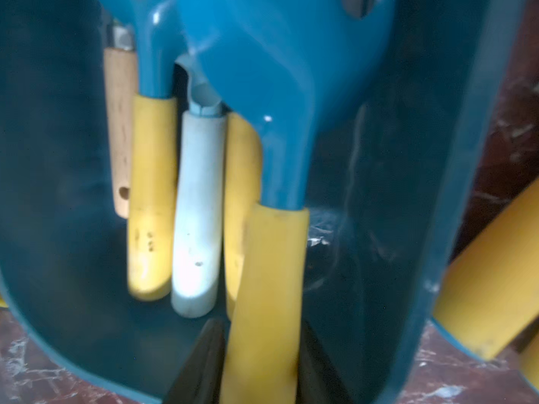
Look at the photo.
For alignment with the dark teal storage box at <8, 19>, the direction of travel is left.
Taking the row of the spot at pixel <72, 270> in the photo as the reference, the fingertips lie below it.
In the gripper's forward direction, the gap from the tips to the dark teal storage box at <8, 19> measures 5.2 centimeters.
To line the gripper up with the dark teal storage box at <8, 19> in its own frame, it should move 9.6 centimeters left and 9.7 centimeters up.
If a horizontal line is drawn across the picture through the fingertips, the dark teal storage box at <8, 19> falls above it.
